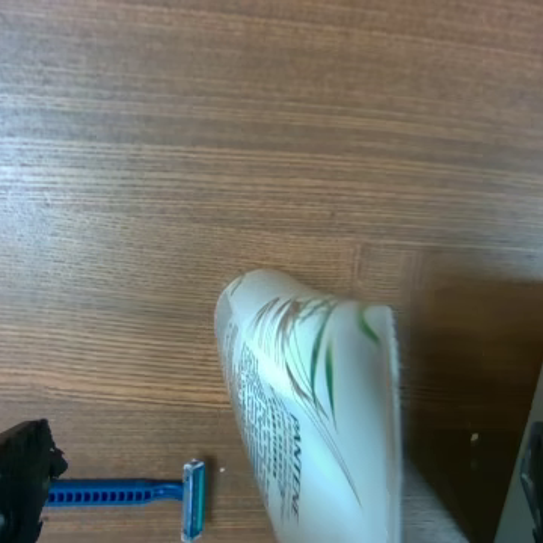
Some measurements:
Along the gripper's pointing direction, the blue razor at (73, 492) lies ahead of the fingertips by 10.9 cm.
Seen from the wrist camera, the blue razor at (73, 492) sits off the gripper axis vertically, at 14.6 cm down.
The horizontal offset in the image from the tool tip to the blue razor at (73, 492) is 11.5 cm to the left.
